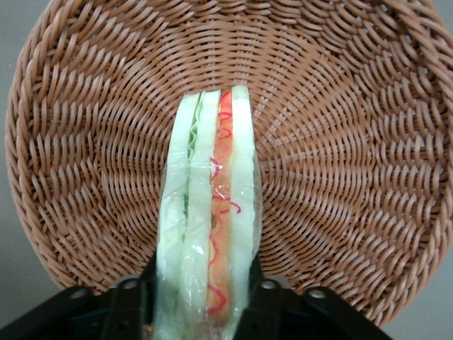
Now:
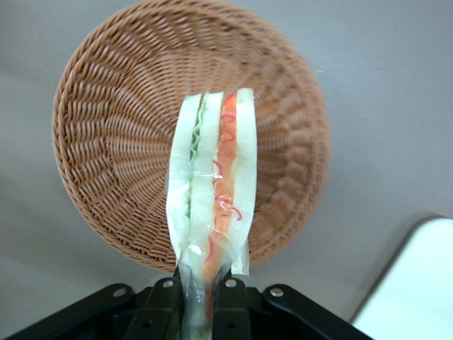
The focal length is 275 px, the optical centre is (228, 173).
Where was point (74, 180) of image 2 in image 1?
[33, 195]
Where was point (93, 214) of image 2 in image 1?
[56, 253]
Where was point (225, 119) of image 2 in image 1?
moved
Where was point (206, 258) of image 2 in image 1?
moved
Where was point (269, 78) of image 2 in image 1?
[373, 80]
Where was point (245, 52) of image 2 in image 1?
[349, 32]
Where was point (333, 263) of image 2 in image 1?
out of view
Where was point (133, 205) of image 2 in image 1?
[122, 240]
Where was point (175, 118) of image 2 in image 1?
hidden
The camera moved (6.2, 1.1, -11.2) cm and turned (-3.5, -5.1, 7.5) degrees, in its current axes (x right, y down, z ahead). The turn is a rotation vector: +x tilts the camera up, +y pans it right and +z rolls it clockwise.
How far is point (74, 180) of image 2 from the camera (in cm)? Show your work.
Match in image 1: (33, 195)
Lens distortion: small
Corrected for the turn = (33, 195) rotated by (3.5, 5.1, -7.5) degrees = (72, 200)
Parallax in y = 200 - 180 = 20 px
Pixels from centre = 200 - 173 = 27 px
Depth = (focal length * move down - pixels from centre * move ahead) / parallax = (275 * 1.1 - 27 * (-11.2)) / 20 = (302.5 - (-302.4)) / 20 = 604.9 / 20 = 30.2 cm
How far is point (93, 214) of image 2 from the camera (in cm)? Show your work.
Match in image 1: (56, 253)
Lens distortion: small
Corrected for the turn = (56, 253) rotated by (3.5, 5.1, -7.5) degrees = (101, 251)
Parallax in y = 251 - 214 = 37 px
Pixels from centre = 251 - 173 = 78 px
Depth = (focal length * move down - pixels from centre * move ahead) / parallax = (275 * 1.1 - 78 * (-11.2)) / 37 = (302.5 - (-873.6)) / 37 = 1176.1 / 37 = 31.8 cm
